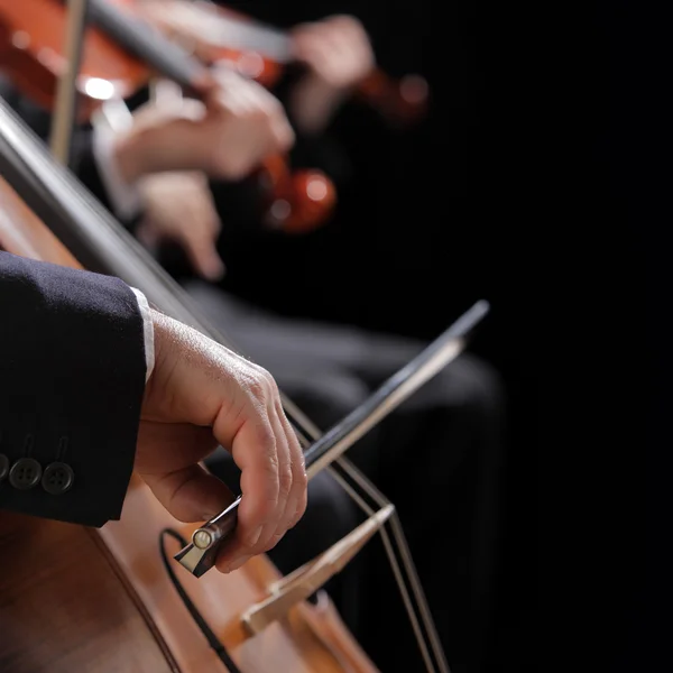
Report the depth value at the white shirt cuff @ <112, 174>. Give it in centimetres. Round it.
87
